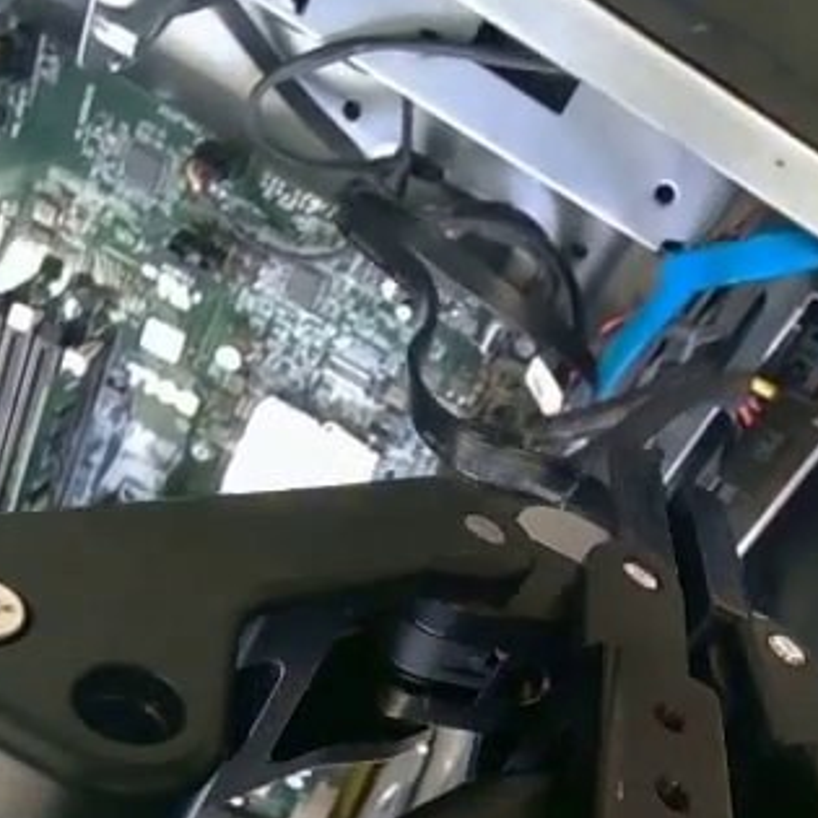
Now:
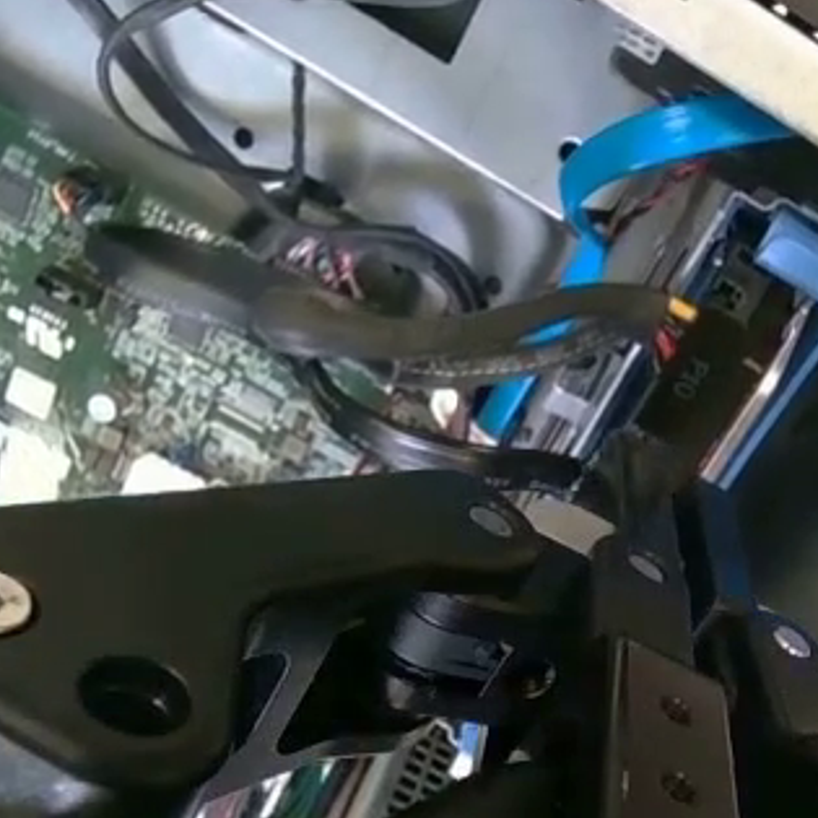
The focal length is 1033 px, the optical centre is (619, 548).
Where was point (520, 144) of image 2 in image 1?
[621, 188]
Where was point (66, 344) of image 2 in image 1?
[194, 297]
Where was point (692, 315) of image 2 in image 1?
[770, 393]
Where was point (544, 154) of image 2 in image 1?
[642, 197]
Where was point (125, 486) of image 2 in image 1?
[249, 424]
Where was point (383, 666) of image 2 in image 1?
on the gripper
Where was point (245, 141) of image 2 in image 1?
[353, 113]
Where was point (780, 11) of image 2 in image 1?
out of view
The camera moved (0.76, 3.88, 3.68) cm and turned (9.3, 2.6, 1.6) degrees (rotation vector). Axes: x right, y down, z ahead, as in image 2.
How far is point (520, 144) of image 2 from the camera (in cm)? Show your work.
In image 1: (621, 188)
Lens distortion: small
Without the rotation = (621, 188) rotated by (-9.3, -2.6, -1.6) degrees = (568, 368)
Shift in y = 368 - 144 = 224 px
Pixels from centre = 368 - 548 = -180 px
Depth = (focal length × move down - pixels from centre × move ahead) / shift = (1033 × 3.88 - (-180) × 3.68) / 224 = (4008.04 - (-662.4)) / 224 = 4670.44 / 224 = 20.9 cm
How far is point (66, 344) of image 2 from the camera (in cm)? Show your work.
In image 1: (194, 297)
Lens distortion: small
Without the rotation = (194, 297) rotated by (-9.3, -2.6, -1.6) degrees = (145, 479)
Shift in y = 479 - 344 = 135 px
Pixels from centre = 479 - 548 = -69 px
Depth = (focal length × move down - pixels from centre × move ahead) / shift = (1033 × 3.88 - (-69) × 3.68) / 135 = (4008.04 - (-253.92)) / 135 = 4261.96 / 135 = 31.6 cm
